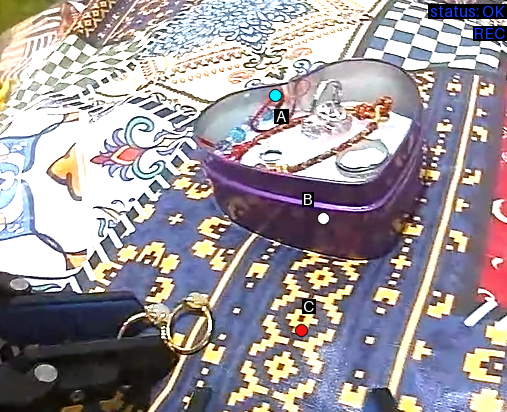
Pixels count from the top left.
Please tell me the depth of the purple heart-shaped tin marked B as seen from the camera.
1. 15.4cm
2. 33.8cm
1
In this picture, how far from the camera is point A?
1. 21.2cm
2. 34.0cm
1
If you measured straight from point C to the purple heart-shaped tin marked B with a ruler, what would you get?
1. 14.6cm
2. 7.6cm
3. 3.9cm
3
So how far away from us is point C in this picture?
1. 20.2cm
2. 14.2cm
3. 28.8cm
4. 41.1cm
2
